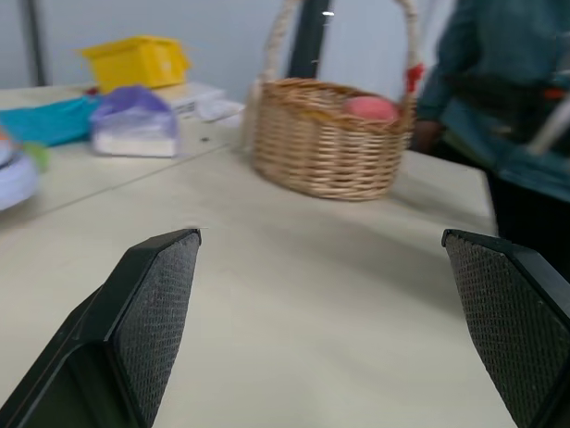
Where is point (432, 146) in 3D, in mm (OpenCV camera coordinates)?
(332, -151, 814)

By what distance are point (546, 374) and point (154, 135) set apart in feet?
1.451

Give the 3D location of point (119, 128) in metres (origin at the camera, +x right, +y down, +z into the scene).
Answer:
(-0.190, -0.099, 0.420)

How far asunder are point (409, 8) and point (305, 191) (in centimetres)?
23.4

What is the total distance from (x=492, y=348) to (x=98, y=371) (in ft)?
0.255

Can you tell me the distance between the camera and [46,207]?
1.004 feet

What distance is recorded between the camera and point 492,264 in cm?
7.8

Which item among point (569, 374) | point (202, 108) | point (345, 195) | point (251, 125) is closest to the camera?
point (569, 374)

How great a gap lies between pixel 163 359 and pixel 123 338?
19 mm

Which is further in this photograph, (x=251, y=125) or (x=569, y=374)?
(x=251, y=125)

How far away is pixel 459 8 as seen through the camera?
2.481 ft

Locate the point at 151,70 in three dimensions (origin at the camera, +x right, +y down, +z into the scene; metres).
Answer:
(-0.224, -0.240, 0.613)

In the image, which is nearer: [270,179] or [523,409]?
[523,409]

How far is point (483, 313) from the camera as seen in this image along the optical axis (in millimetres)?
82

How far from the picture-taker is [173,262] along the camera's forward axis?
0.082 meters

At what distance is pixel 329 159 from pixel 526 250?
1.083 feet

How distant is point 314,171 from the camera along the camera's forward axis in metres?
0.406

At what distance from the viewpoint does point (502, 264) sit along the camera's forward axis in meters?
0.074

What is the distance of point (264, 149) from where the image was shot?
0.436 metres

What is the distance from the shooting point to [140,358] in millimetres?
65

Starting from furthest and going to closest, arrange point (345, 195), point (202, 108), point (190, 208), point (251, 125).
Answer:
1. point (202, 108)
2. point (251, 125)
3. point (345, 195)
4. point (190, 208)

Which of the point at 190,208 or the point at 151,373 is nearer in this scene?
the point at 151,373
